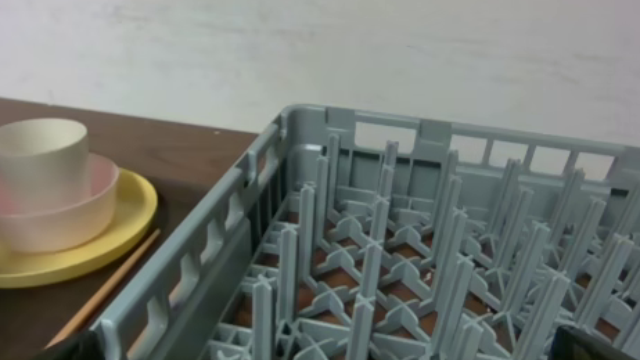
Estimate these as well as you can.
> I want to know how far point <630, 213> is from the camera.
0.386 m
> How far away from the viewer does point <209, 28> sit?
0.588 m
> Is the separation between point <633, 112> and the camera under 0.2 m? Yes or no?
no
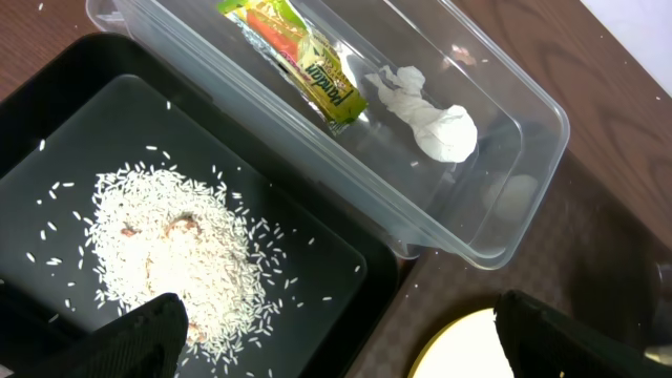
> I want to know how far point <517, 26> is from the camera.
0.377 m
> How far away from the viewer does point <95, 163> sit?
0.242 m
> Is the separation between point <106, 53> and the camera under 0.13 m? Yes or no?
no
